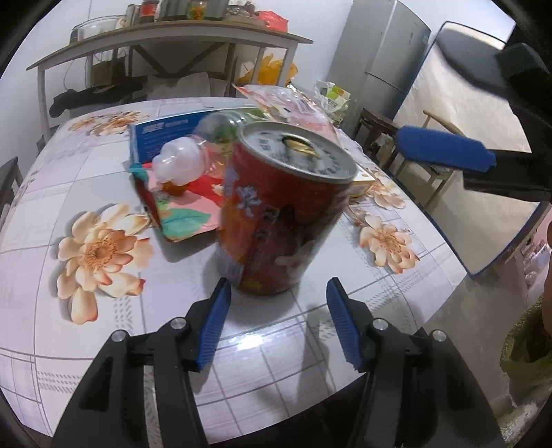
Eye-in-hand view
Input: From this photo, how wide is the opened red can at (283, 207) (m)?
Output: 0.06 m
